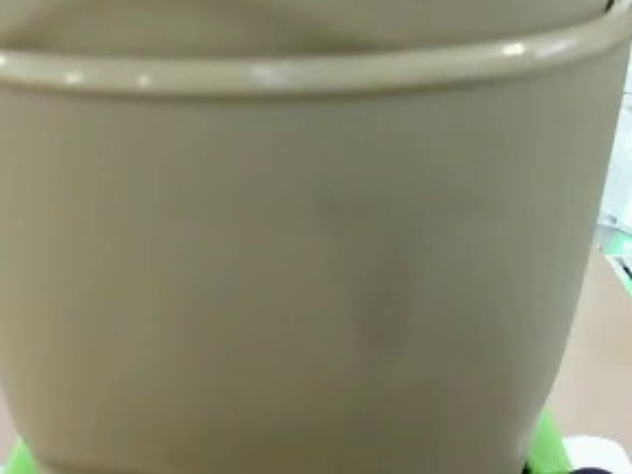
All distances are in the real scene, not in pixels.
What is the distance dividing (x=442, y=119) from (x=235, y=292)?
23mm

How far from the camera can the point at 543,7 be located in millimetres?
64

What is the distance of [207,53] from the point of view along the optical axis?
0.06m

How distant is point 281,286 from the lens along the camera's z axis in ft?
0.23

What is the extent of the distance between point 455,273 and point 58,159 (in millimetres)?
36

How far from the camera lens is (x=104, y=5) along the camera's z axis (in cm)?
5.8

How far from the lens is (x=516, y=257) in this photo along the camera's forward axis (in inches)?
2.95

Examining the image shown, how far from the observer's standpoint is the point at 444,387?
0.08 metres

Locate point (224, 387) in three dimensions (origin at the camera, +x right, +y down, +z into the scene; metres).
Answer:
(-0.008, 0.014, 0.074)

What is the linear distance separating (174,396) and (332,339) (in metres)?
0.02

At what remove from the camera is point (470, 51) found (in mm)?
62

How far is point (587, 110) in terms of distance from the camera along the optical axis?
0.233ft

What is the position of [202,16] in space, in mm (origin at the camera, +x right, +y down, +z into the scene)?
(-8, -17, 58)

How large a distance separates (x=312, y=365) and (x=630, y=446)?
331 mm

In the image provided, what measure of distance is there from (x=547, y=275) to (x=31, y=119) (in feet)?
0.17

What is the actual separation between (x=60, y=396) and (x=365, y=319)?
33mm

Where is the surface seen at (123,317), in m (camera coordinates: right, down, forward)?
(-0.017, 0.008, 0.071)

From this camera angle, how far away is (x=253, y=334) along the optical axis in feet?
0.23
